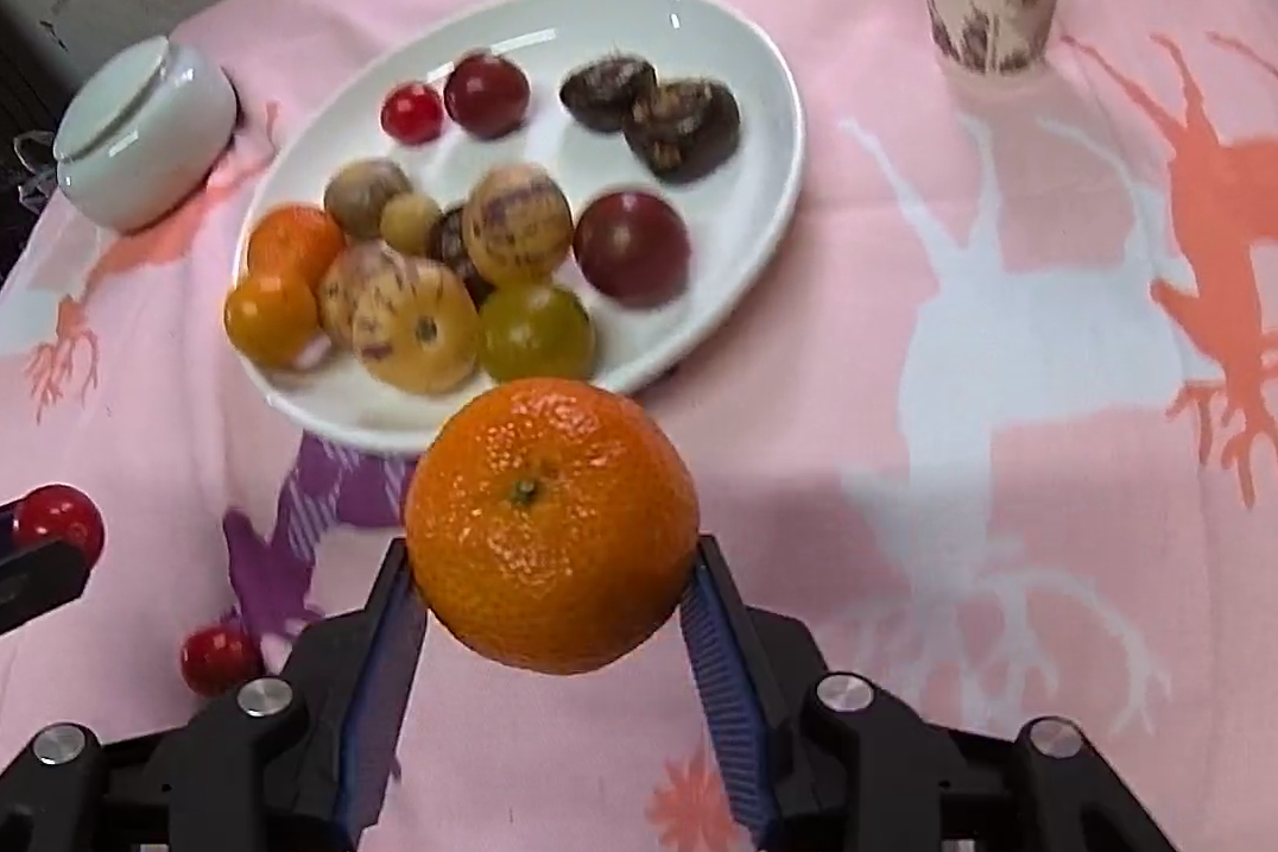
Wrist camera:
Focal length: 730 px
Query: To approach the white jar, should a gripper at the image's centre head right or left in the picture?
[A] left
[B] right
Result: A
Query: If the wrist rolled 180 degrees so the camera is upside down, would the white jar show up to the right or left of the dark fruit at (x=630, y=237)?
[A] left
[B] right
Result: B
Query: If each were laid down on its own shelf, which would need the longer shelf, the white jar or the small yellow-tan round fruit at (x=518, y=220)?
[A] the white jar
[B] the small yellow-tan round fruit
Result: A
